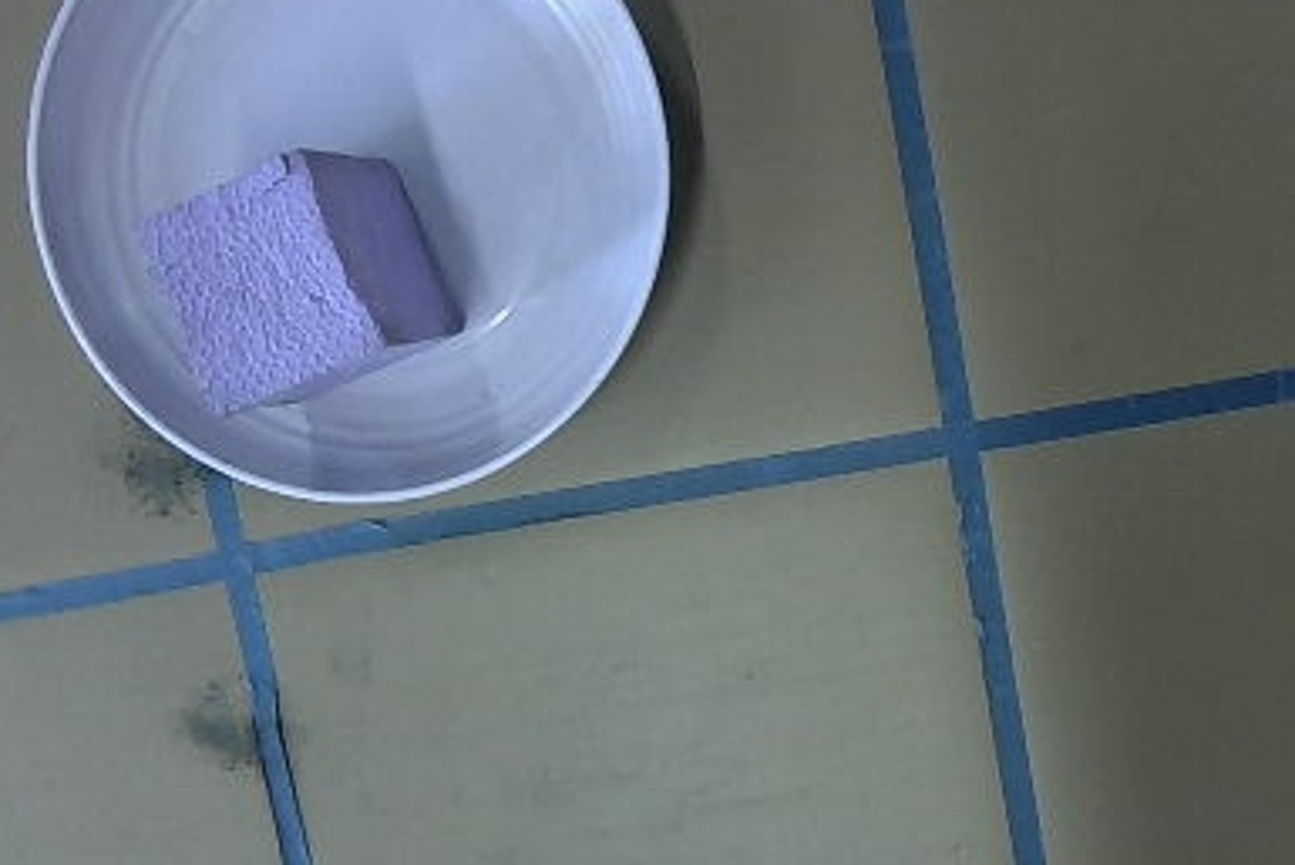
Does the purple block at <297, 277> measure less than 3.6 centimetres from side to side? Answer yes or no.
no
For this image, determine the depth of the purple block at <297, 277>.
It's roughly 42.4 centimetres from the lens.
